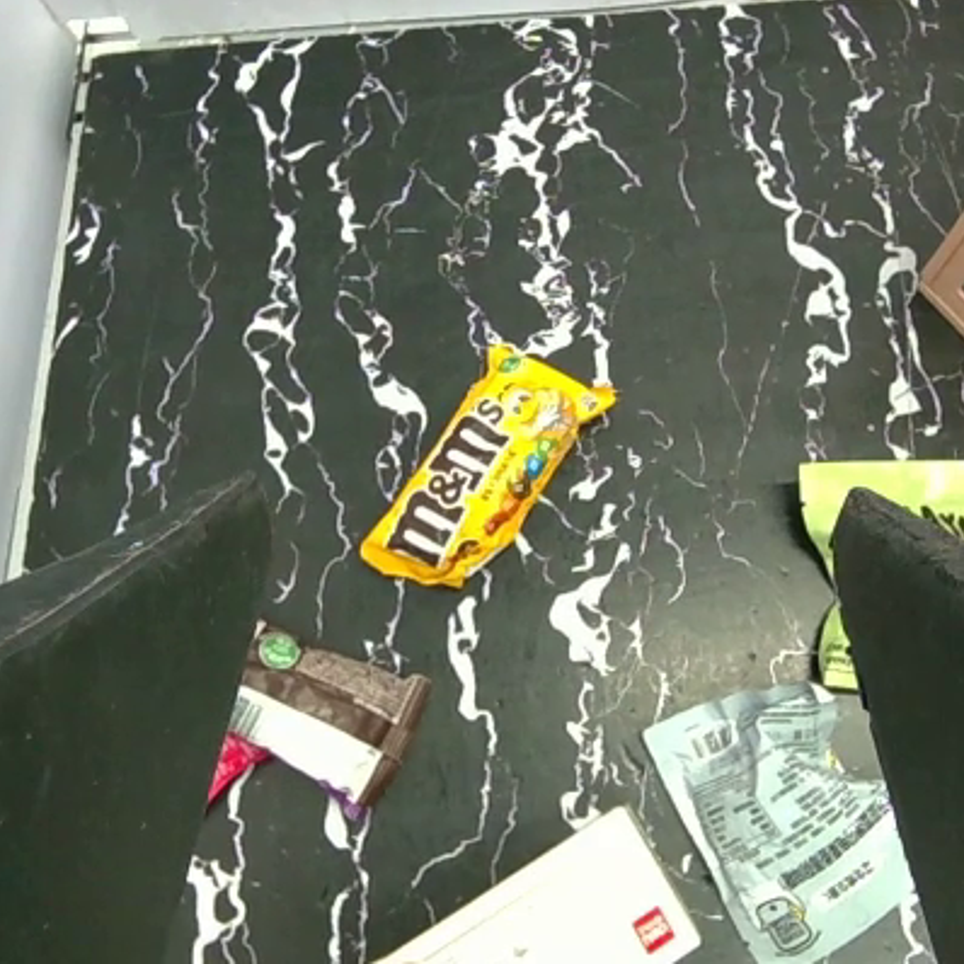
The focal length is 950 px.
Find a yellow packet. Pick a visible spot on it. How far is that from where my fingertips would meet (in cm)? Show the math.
Where the fingertips would meet: pixel (546, 510), depth ≈ 14.9 cm
Yellow packet: pixel (488, 463), depth ≈ 42.0 cm
Ahead = object depth - fingertip depth = 42.0 - 14.9 = 27.1 cm
Right of the fingertips ≈ -2.9 cm
Down from the fingertips ≈ 1.4 cm
Total distance = √(ahead² + right² + down²) = √(27.1² + (-2.9)² + 1.4²) = 27.3 cm
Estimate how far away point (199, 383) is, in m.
0.469
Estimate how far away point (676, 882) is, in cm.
38.0
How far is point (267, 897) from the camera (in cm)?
38.2
